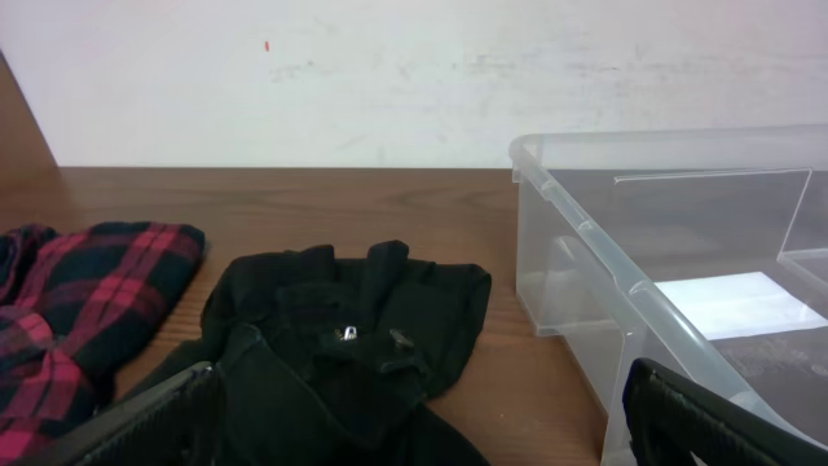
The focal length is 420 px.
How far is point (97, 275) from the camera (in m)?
0.33
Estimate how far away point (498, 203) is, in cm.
51.5
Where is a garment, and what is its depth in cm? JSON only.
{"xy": [326, 390], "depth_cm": 20.6}
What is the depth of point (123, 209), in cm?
50.1
